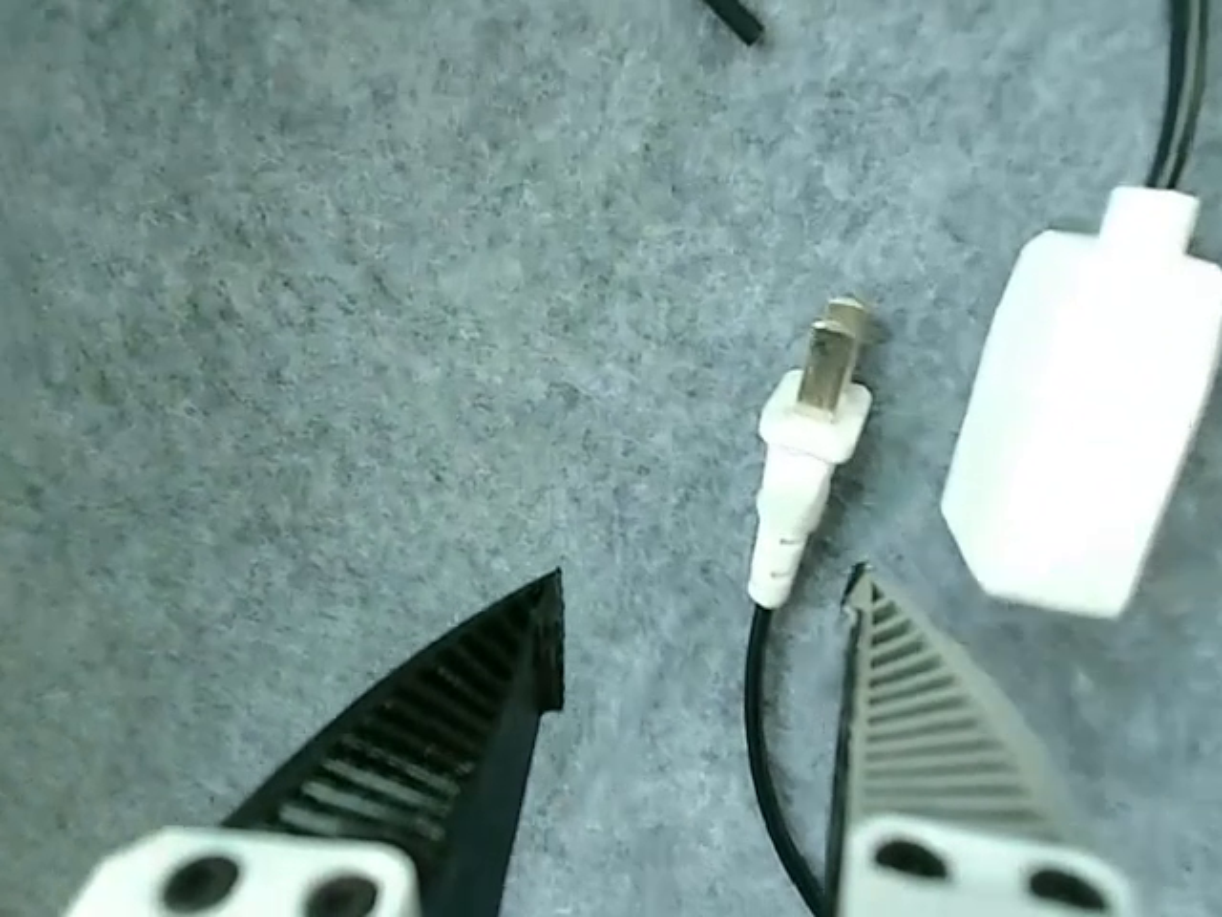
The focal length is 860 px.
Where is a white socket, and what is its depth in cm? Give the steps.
Pixel: (1085, 432)
Opposite edges: (1020, 600), (1156, 190)
Span in pixels = √((1156 - 1020)² + (600 - 190)²) = 432 px
Physical span ≈ 5.6 cm
Distance = focal length × physical span / span in pixels = 860 × 5.6 / 432 = 11.1 cm
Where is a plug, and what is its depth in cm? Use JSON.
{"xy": [806, 447], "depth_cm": 12.9}
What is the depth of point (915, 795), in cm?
8.1
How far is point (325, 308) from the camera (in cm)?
16.2
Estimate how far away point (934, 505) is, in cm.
14.7
